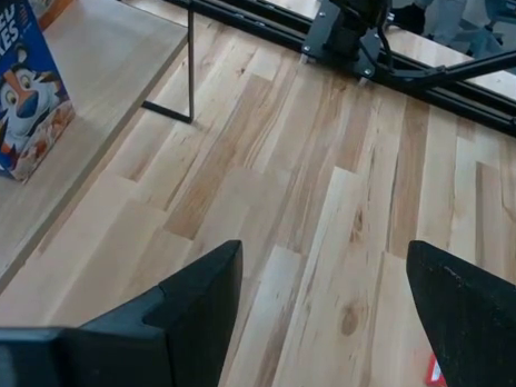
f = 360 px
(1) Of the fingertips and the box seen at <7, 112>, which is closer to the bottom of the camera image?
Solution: the fingertips
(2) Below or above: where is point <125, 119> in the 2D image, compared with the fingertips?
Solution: above
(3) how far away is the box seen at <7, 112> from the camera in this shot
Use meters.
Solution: about 0.220 meters
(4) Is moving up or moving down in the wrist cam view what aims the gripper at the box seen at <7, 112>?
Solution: up
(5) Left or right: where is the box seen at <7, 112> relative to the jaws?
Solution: left
